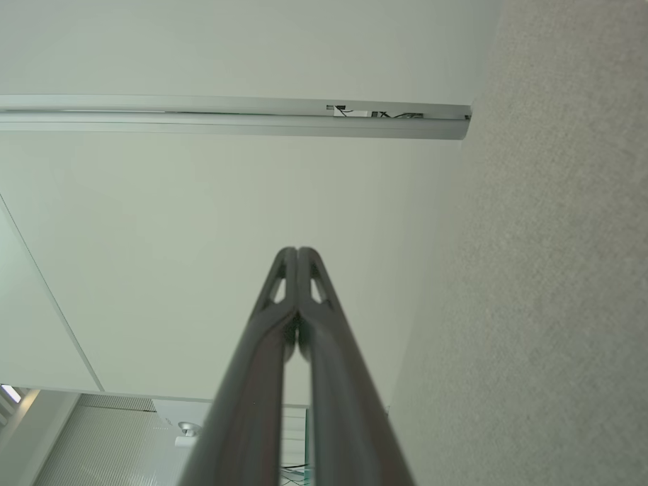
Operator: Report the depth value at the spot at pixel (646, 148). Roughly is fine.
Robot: 16cm.
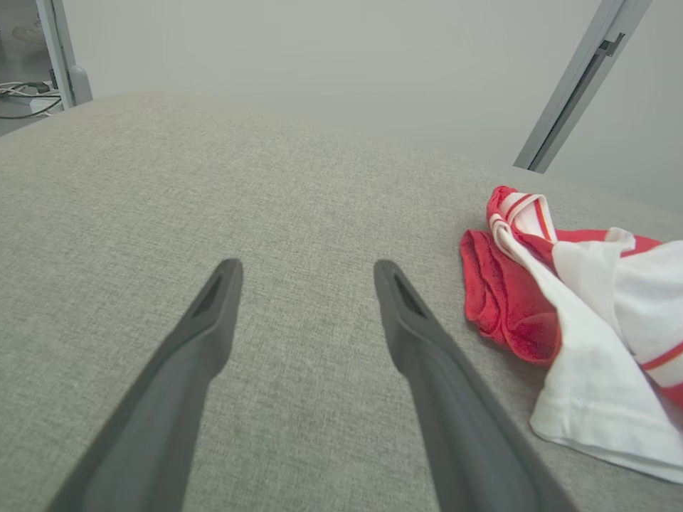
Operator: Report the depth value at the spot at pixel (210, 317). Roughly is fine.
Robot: 8cm.
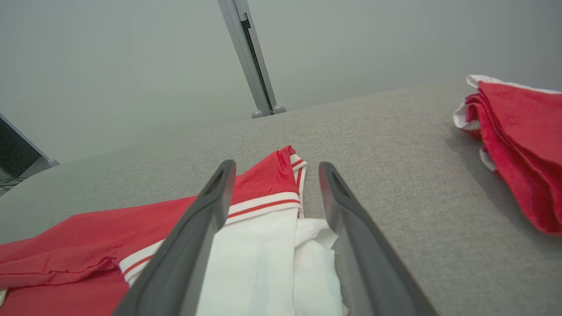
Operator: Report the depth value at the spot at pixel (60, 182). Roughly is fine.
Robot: 40cm.
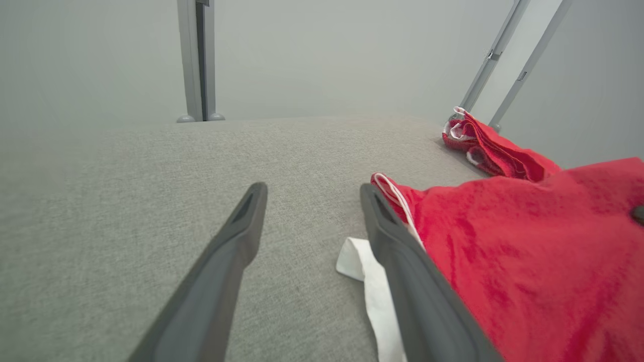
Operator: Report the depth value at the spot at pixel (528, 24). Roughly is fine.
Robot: 85cm.
